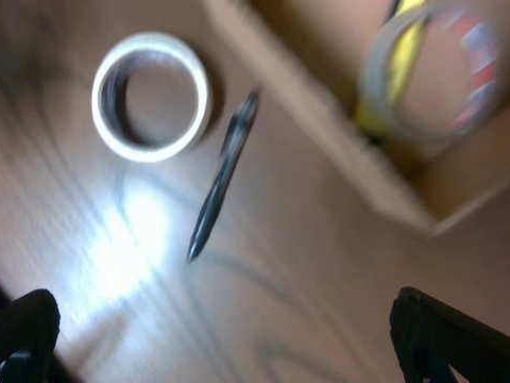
In image space from the wrist cam, does the gripper go up or down toward the yellow core?
up
Must the jaws be moved left so they line up with the white tape roll? Answer yes or no.
yes
Work out how far the gripper fingertips are from the pen. Use m. Round it.
approx. 0.19m
The gripper must shift which way to line up with the yellow core, left or right?
right
how far forward must the claw go to be level with the white tape roll
Use m. Round it.
approx. 0.22m
